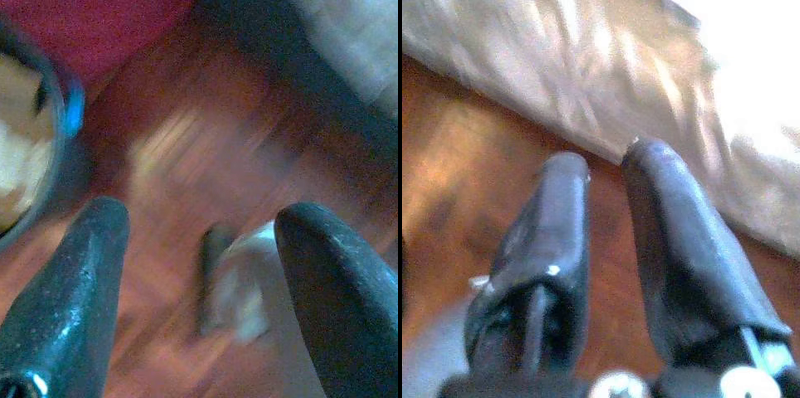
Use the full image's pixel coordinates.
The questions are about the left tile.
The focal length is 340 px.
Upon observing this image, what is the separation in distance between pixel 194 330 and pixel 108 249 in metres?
0.596

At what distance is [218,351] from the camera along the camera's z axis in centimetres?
62.0

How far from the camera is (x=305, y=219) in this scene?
89 mm

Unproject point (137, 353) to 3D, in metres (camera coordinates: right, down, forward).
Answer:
(-0.115, 0.289, 0.614)

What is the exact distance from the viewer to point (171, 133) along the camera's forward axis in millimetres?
634

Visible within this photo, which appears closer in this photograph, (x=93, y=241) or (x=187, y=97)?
(x=93, y=241)

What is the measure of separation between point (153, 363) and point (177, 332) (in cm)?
7.8

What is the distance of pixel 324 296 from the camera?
0.246ft

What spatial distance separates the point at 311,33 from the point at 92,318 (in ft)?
1.451

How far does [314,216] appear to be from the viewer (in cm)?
8.8

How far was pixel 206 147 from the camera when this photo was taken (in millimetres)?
644

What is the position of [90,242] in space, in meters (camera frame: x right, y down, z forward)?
(-0.023, 0.009, 0.069)

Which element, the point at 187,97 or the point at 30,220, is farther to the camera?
the point at 187,97

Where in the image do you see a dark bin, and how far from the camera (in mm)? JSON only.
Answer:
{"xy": [65, 124], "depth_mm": 358}

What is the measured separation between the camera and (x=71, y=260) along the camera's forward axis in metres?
0.064

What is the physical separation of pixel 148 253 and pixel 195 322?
154 mm

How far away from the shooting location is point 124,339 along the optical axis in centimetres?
61.1

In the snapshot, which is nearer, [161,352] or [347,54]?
[347,54]
